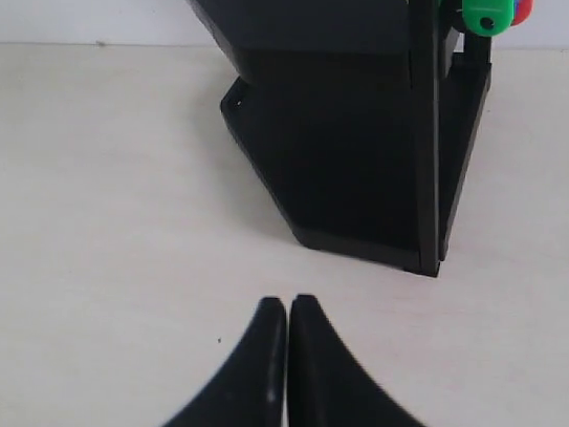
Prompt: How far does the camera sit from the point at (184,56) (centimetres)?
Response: ~65 centimetres.

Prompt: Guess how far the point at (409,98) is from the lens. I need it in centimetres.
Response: ~25 centimetres.

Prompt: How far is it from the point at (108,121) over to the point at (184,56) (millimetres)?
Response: ~136 millimetres.

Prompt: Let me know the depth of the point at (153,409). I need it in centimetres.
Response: ~35 centimetres.

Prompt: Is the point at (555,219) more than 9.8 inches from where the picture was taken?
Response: Yes.

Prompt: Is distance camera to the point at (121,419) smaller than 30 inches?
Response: Yes.

